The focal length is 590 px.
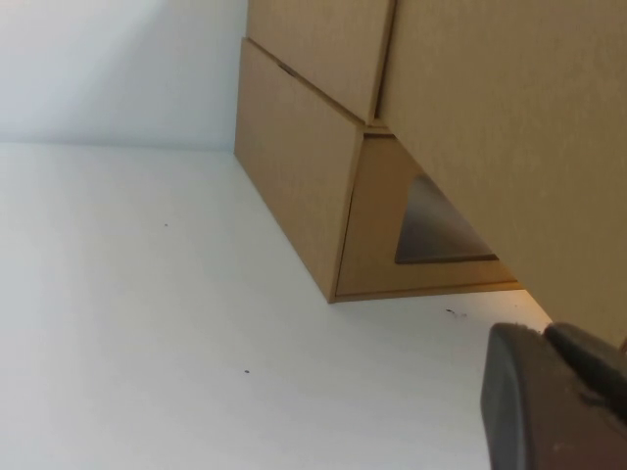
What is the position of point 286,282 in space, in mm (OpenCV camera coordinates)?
(-22, 31, 442)

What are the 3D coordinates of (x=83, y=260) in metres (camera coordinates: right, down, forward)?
(-0.168, 0.015, 0.435)

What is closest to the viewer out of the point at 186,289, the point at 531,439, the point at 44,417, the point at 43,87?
the point at 531,439

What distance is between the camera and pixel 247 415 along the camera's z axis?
1.041ft

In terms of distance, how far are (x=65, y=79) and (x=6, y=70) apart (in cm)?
5.2

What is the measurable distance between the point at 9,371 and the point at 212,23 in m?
0.400

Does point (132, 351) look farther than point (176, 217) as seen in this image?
No

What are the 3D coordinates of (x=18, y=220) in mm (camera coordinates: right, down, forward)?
(-237, -16, 478)

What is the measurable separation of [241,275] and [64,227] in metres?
0.153

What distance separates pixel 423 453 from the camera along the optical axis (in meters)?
0.309

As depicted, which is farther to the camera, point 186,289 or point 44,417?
point 186,289

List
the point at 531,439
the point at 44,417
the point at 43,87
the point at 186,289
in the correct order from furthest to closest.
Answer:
the point at 43,87 → the point at 186,289 → the point at 44,417 → the point at 531,439

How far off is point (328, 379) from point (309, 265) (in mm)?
128

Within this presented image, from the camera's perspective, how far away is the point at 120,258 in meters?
0.443

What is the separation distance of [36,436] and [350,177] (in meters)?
0.237

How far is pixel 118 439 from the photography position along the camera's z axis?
0.292 m

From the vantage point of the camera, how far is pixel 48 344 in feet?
1.141

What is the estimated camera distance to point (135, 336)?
36.3 centimetres

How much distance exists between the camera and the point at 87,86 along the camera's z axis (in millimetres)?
595

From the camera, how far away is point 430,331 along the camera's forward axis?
0.410 meters

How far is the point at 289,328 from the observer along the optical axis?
1.283 feet

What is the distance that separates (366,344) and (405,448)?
88 millimetres

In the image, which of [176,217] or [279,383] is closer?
[279,383]
